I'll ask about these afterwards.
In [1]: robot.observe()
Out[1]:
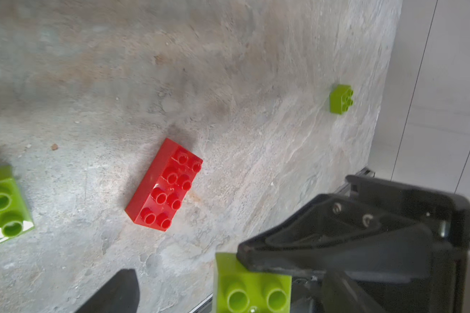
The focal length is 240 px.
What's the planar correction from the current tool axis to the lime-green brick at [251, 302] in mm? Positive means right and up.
[8, -15]

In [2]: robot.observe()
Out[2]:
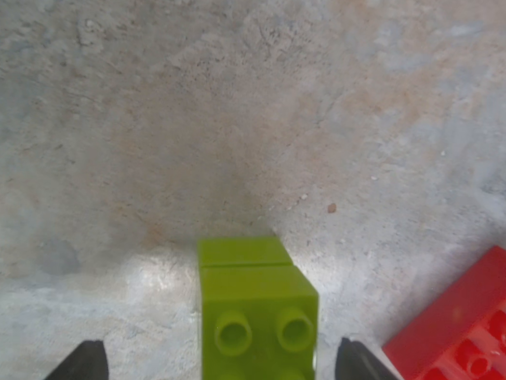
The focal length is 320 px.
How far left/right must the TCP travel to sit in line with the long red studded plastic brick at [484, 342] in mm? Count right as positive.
98

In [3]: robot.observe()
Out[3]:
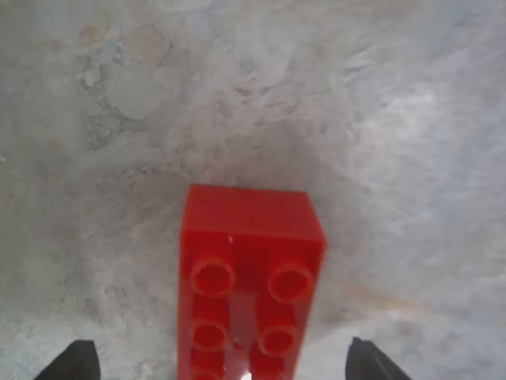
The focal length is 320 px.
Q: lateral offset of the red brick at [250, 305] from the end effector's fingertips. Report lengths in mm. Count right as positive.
6

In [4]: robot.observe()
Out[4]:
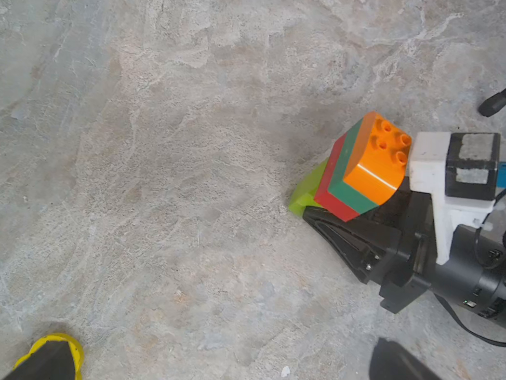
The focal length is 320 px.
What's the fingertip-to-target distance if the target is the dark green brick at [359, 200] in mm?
165

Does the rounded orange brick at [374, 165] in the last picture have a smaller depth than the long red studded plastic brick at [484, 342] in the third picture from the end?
No.

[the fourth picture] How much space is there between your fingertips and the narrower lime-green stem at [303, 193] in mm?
210

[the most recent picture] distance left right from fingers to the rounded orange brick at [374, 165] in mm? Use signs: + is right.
98

